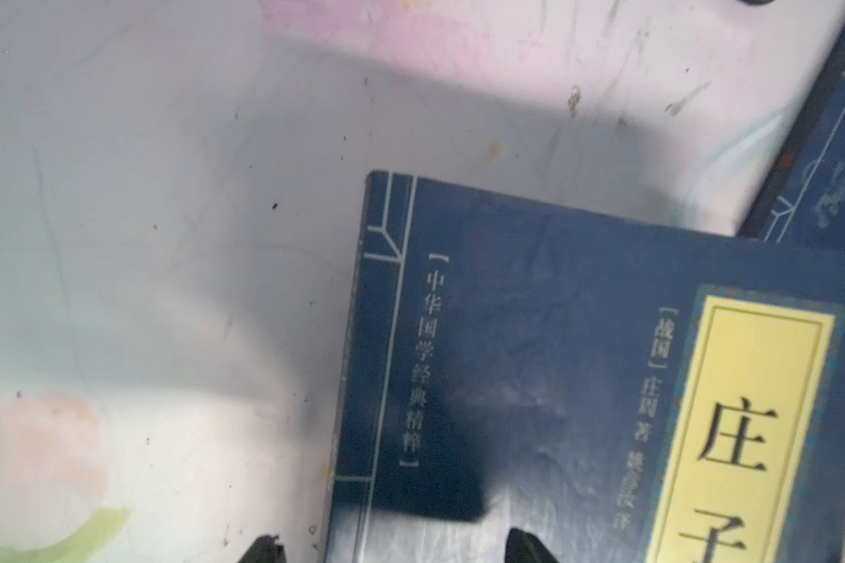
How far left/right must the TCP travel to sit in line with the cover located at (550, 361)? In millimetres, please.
38 to the right

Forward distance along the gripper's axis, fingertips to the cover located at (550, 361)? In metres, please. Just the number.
0.021

